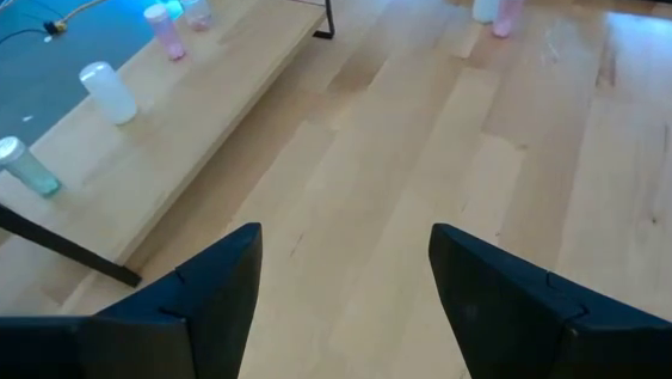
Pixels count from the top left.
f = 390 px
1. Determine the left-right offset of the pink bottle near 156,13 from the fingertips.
Left: 186 mm.
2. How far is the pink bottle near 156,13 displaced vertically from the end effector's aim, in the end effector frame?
Up: 83 mm.
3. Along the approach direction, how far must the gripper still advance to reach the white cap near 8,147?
226 mm.
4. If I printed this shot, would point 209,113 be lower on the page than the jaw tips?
No.
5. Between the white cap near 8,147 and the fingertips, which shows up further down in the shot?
The fingertips.
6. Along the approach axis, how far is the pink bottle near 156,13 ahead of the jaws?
377 mm.
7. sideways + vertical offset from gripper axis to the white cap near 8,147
Left: 274 mm, down: 33 mm.
